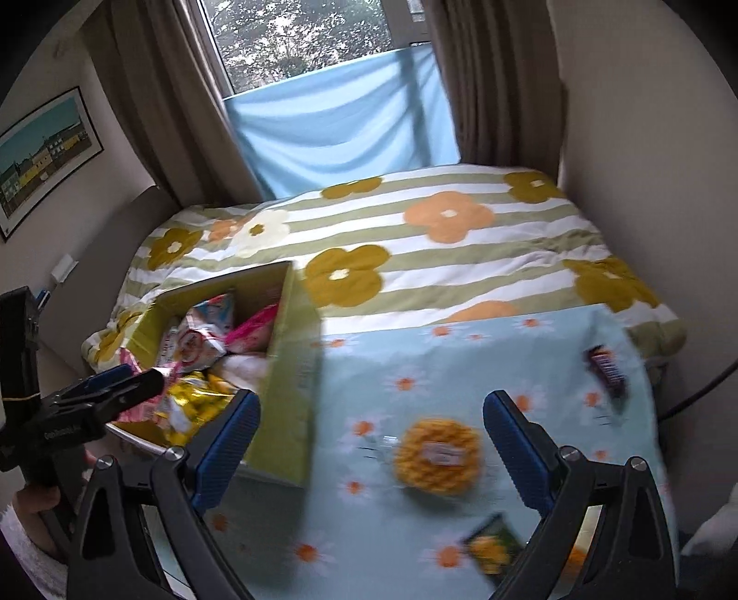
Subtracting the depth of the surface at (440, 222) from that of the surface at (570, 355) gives -52.6 centimetres.
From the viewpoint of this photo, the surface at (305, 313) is 34.5 centimetres away.
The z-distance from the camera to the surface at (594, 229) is 64.7 centimetres.
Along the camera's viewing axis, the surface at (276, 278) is 35.0 centimetres out.
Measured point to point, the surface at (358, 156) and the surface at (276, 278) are 120.6 centimetres apart.
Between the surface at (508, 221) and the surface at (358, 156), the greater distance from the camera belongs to the surface at (358, 156).
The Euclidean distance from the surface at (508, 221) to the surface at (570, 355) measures 60.0 centimetres.
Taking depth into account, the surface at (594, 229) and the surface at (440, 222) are 51.1 centimetres apart.
